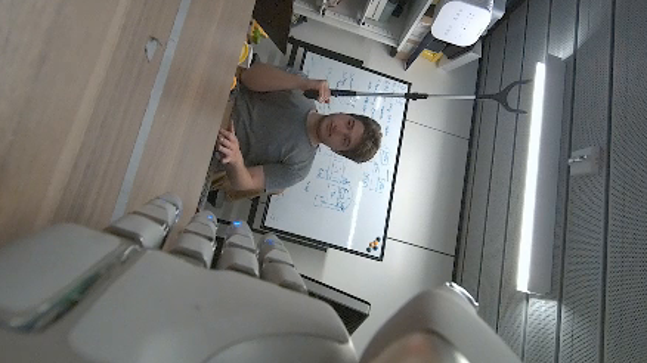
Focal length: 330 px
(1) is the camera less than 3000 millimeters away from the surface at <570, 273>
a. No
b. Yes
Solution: b
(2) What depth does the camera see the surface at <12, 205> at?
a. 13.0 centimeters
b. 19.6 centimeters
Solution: a
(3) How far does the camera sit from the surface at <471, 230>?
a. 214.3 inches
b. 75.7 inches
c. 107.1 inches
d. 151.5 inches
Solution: b
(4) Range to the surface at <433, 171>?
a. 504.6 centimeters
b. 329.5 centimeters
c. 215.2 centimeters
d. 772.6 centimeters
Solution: c
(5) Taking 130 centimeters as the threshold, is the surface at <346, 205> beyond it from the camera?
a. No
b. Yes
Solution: b
